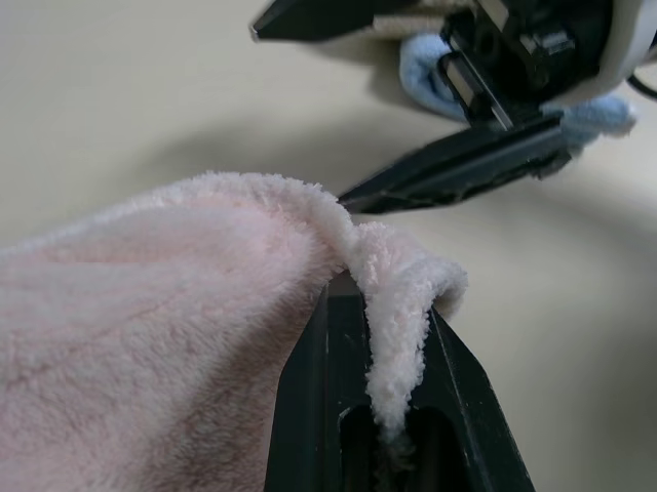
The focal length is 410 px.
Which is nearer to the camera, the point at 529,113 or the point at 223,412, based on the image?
the point at 223,412

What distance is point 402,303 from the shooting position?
67 millimetres

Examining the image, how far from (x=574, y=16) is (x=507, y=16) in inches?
0.76

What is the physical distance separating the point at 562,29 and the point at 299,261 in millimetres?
109

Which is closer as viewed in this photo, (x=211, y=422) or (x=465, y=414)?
(x=465, y=414)

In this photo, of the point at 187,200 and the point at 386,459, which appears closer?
the point at 386,459

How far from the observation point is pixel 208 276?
9.7 cm

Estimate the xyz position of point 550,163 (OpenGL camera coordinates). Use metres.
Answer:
(0.076, 0.029, -0.137)

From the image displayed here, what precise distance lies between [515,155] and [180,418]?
0.394 ft

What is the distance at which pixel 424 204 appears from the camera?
124mm

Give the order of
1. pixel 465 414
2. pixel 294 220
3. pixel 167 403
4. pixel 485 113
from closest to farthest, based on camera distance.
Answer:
pixel 465 414 → pixel 167 403 → pixel 294 220 → pixel 485 113

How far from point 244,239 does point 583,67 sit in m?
0.123

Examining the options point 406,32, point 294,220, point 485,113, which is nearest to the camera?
point 294,220

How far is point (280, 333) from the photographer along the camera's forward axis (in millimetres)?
92

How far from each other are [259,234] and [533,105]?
102mm

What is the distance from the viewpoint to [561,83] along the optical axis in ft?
0.437

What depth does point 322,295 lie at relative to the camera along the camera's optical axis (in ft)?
0.253

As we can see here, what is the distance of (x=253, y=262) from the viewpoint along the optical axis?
0.101 meters

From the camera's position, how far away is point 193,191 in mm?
118

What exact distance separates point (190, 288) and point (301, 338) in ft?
0.124

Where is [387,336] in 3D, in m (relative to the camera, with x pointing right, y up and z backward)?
(0.009, -0.014, -0.064)

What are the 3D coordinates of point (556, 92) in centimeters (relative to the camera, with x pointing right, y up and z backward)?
(7.8, 5.3, -13.7)

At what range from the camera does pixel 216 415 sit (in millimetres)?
81
